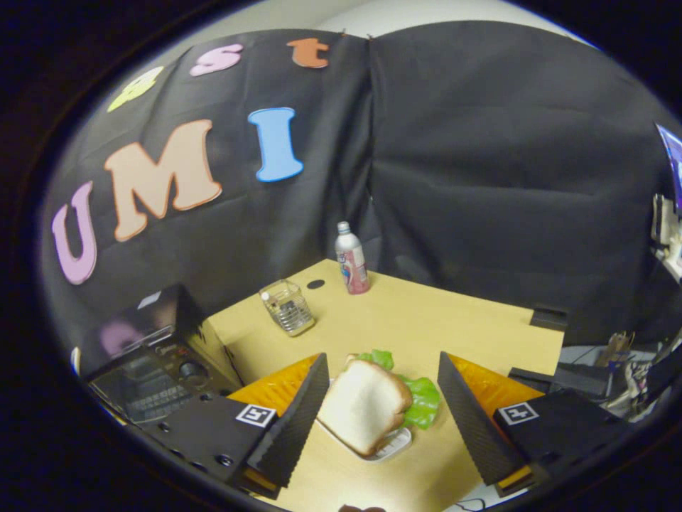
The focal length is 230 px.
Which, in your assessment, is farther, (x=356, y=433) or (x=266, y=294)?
(x=266, y=294)

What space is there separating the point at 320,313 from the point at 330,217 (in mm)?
471

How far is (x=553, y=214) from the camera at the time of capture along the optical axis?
472 millimetres

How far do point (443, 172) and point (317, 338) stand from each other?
715 mm

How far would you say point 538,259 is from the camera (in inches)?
21.92

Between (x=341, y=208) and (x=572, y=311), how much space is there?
100.0 cm

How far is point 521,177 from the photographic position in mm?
512

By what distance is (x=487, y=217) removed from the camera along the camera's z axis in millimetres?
655

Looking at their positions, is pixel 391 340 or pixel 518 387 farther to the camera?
pixel 391 340

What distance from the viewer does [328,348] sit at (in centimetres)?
40.9

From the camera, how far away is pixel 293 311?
0.47m

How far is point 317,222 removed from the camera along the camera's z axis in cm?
84.1

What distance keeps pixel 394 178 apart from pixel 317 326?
71.9 centimetres

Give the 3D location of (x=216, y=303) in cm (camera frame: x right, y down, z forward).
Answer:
(-41.4, 16.5, 66.7)

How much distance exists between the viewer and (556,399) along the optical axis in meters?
0.04

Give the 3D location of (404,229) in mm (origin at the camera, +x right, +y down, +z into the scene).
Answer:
(264, -131, 949)

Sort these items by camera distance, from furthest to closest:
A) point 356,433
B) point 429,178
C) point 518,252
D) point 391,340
point 429,178 → point 518,252 → point 391,340 → point 356,433

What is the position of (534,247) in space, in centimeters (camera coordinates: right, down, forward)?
(61.0, -4.1, 55.6)

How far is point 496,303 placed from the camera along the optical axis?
15.83 inches

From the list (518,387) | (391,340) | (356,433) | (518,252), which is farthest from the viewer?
(518,252)

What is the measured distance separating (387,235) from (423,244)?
190mm

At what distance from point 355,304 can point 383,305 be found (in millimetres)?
69

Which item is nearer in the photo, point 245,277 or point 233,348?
point 233,348
